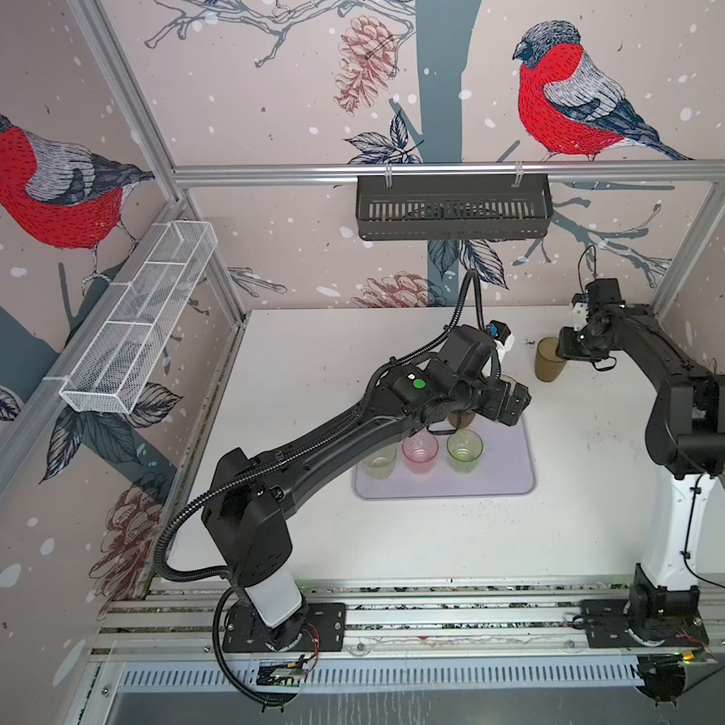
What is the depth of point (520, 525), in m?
0.86
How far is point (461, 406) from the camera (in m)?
0.64
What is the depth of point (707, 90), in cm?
84.3
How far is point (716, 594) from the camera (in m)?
0.65
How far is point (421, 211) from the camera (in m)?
1.07
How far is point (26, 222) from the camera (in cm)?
63.2
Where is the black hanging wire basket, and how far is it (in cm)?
(517, 206), 95.2 cm
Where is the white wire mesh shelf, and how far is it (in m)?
(115, 364), 0.724 m
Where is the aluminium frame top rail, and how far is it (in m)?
(185, 174), 0.935 m
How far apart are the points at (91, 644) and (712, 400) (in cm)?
105.2
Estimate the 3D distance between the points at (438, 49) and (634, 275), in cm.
75.3
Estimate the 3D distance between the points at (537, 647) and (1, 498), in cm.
79.7
